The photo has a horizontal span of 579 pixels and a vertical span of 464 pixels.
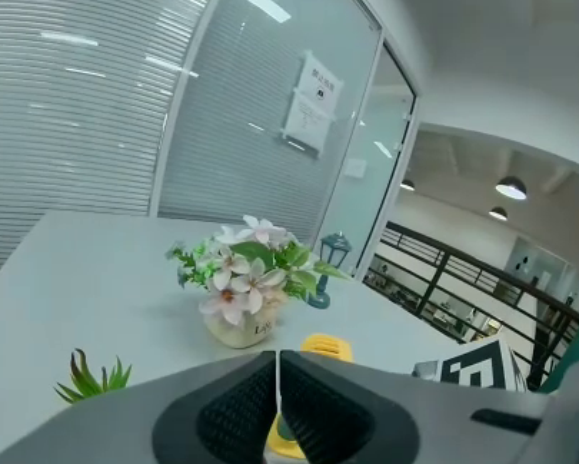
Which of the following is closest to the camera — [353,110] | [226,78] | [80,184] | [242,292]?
[242,292]

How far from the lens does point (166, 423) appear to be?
1.65 inches

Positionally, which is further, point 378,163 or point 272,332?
point 378,163

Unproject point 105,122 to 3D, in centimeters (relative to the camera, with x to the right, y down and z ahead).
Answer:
(-61.8, -38.9, 55.4)

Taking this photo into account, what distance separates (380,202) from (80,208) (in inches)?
92.05

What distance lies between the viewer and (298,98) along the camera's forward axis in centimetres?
103.1

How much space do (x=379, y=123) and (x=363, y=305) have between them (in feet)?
5.473

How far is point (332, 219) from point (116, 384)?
1630mm

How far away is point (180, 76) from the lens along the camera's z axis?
65.7cm

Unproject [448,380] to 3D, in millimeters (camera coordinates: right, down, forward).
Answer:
(120, 107, 120)

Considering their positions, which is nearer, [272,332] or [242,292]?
[242,292]

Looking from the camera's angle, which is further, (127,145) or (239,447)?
(127,145)

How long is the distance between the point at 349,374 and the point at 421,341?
1.877 ft

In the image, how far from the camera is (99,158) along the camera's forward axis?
1.905ft

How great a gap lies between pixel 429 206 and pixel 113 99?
4.868 m

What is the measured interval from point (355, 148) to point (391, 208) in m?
0.980

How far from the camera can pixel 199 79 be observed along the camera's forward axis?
72.0cm

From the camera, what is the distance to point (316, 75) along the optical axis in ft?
3.424

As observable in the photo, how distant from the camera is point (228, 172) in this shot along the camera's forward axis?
3.129ft

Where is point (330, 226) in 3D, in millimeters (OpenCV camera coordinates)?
(326, -41, 1688)

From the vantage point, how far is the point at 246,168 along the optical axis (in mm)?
1010

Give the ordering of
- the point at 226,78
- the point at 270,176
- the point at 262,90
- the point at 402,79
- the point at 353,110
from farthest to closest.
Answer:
the point at 402,79
the point at 353,110
the point at 270,176
the point at 262,90
the point at 226,78

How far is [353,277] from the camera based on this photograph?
235.8 cm
